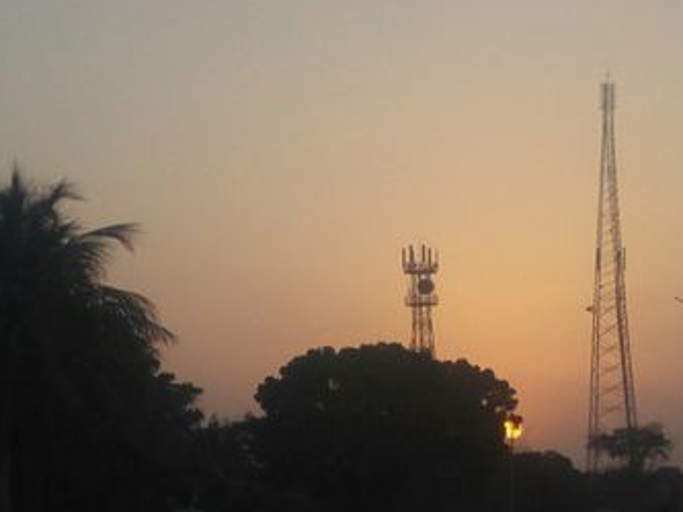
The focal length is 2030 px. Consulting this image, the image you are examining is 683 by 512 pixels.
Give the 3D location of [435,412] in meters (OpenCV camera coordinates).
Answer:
(3.01, 5.01, 65.04)

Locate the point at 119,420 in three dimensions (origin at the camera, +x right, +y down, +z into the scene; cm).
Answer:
(-450, 335, 4134)

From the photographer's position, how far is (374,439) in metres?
65.0

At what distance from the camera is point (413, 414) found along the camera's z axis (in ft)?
214

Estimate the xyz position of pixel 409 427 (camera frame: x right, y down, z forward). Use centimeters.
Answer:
(216, 548, 6517)

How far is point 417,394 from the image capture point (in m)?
65.5

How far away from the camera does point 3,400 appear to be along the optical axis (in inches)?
1492

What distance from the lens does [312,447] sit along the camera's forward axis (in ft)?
223

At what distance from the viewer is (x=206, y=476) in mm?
67657

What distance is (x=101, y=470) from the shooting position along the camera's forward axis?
42.0 metres

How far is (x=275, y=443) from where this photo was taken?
71847mm

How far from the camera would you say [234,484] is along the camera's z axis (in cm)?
7630
